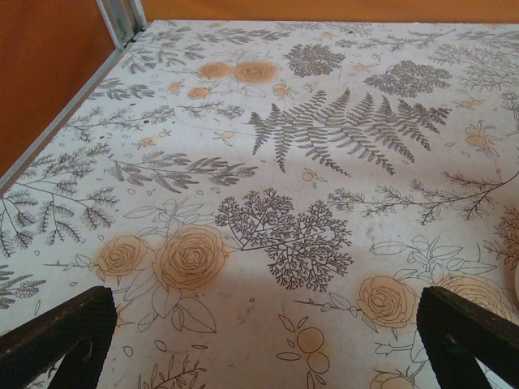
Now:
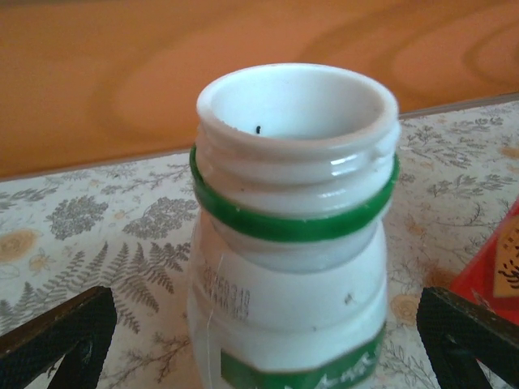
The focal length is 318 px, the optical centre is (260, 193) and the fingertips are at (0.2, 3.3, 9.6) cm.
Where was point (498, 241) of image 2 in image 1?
out of view
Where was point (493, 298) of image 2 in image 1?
out of view
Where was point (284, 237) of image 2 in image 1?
out of view
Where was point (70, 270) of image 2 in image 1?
[313, 103]
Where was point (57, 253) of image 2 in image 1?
[299, 87]
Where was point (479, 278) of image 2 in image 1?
out of view
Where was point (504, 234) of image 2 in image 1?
out of view
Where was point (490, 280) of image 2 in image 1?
out of view
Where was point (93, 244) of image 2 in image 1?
[334, 87]
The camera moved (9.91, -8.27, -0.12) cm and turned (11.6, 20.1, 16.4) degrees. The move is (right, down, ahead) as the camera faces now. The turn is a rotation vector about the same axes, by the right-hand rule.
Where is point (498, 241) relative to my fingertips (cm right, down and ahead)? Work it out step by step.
In image 1: out of view, so can't triangulate
Estimated depth ≈ 18.0 cm
Right of the camera ≈ 13.7 cm
Down from the camera ≈ 2.8 cm
From the fingertips = (right, down, depth) − fingertips = (13.7, 2.8, 18.0) − (0.2, 3.3, 9.6) = (13.5, -0.5, 8.4) cm
Would the fingertips close on that exact spot? no
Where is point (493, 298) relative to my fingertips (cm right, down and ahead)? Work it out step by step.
In image 1: out of view, so can't triangulate
Estimated depth ≈ 18.6 cm
Right of the camera ≈ 13.9 cm
Down from the camera ≈ 6.2 cm
From the fingertips = (right, down, depth) − fingertips = (13.9, 6.2, 18.6) − (0.2, 3.3, 9.6) = (13.7, 2.9, 9.0) cm
Would the fingertips close on that exact spot? no
